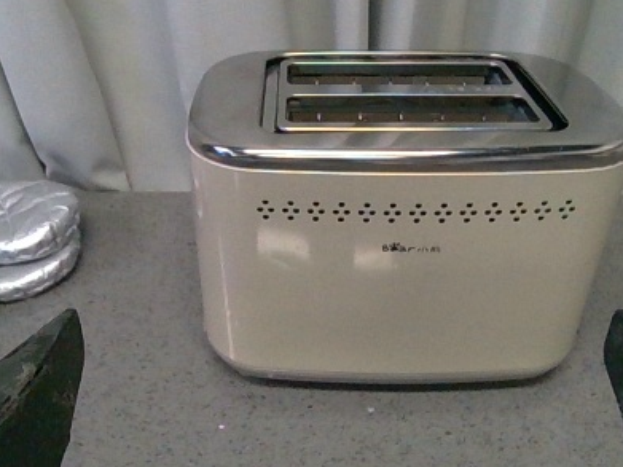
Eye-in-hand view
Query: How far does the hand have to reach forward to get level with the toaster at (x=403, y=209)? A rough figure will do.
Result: about 21 cm
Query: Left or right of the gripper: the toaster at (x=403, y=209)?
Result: right
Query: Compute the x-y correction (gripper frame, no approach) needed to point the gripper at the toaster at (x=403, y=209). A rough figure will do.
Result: right by 6 cm, then down by 11 cm
